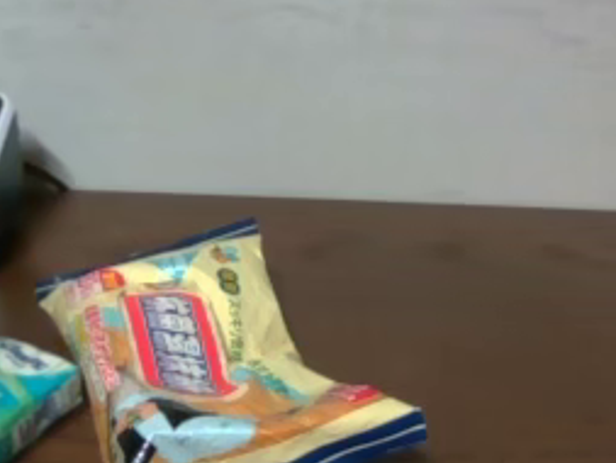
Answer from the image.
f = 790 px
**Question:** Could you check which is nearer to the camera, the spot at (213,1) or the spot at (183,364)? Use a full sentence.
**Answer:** Comparing the spot at (213,1) with the spot at (183,364), the nearer to the camera is the spot at (183,364).

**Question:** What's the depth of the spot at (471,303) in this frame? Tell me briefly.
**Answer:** The scene depth at the spot at (471,303) is 48.1cm.

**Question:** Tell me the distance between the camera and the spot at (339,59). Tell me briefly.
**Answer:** From the lens, the spot at (339,59) is about 57.4cm away.

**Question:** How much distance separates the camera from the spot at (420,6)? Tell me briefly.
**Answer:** The camera is separated from the spot at (420,6) by 55.9cm.

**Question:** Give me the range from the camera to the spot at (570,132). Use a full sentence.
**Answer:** The camera sees the spot at (570,132) at a depth of 59.5cm.

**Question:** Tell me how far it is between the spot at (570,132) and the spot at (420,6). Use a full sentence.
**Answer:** In the real scene, the spot at (570,132) and the spot at (420,6) are separated by 14.3cm, point to point.

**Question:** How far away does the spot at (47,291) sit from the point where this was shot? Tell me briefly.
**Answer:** The scene depth at the spot at (47,291) is 42.3cm.

